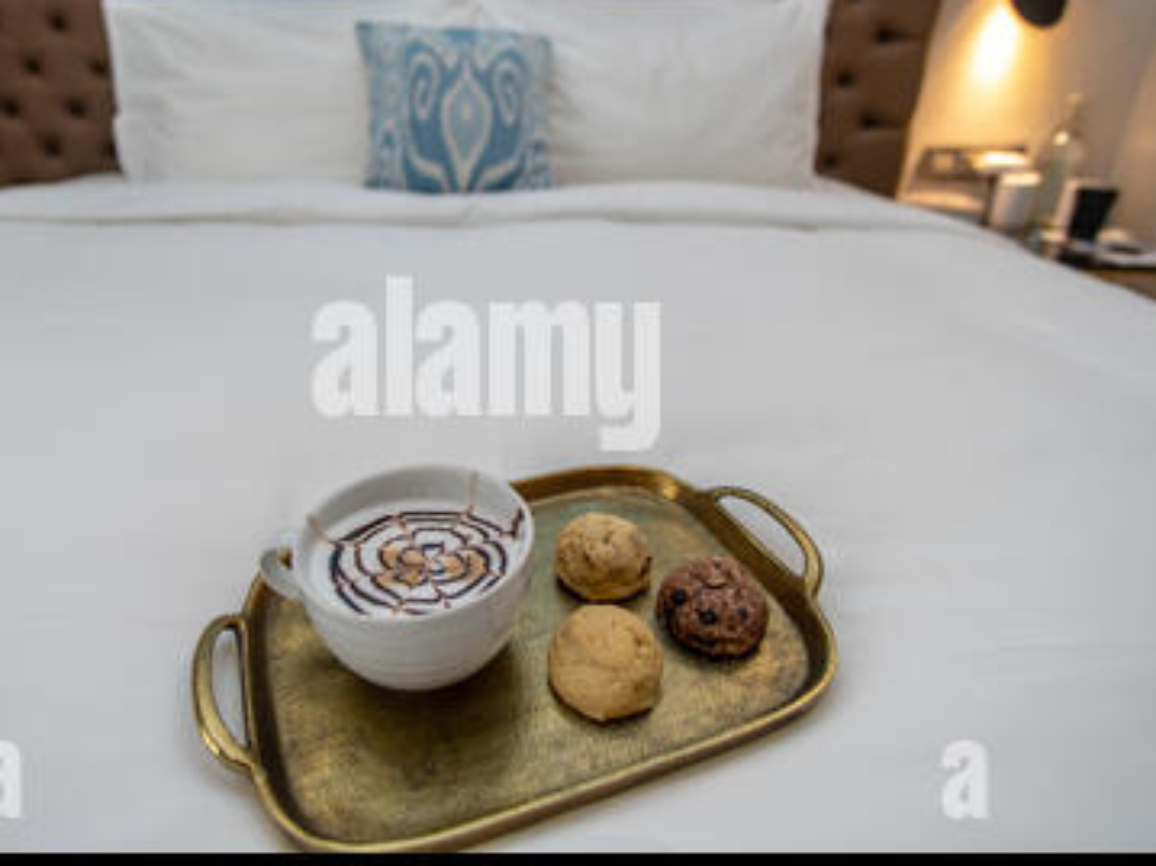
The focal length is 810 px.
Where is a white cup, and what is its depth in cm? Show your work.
Location: (407, 635)
Edge pixels: (275, 590), (529, 577)
Size in pixels = √((529 − 275)² + (590 − 577)²) = 254 px
Real size ≈ 14.0 cm
Depth = focal length × real size ÷ size in pixels = 810 × 14.0 ÷ 254 = 44.6 cm
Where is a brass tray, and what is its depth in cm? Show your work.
Location: (510, 706)
Edge pixels: (227, 764), (813, 603)
Size in pixels = √((813 − 227)² + (764 − 603)²) = 608 px
Real size ≈ 34.3 cm
Depth = focal length × real size ÷ size in pixels = 810 × 34.3 ÷ 608 = 45.7 cm
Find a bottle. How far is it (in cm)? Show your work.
Location: (1061, 162)
Edge pixels: (1041, 226), (1080, 94)
Size in pixels = √((1080 − 1041)² + (226 − 94)²) = 138 px
Real size ≈ 30.0 cm
Depth = focal length × real size ÷ size in pixels = 810 × 30.0 ÷ 138 = 176.1 cm
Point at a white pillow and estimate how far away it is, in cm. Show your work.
Location: (259, 75)
Edge pixels: (117, 117), (468, 14)
Size in pixels = √((468 − 117)² + (117 − 14)²) = 366 px
Real size ≈ 61.5 cm
Depth = focal length × real size ÷ size in pixels = 810 × 61.5 ÷ 366 = 136.1 cm
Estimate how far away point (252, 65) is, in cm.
135.4
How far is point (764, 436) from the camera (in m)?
0.672
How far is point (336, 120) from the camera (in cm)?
136.4
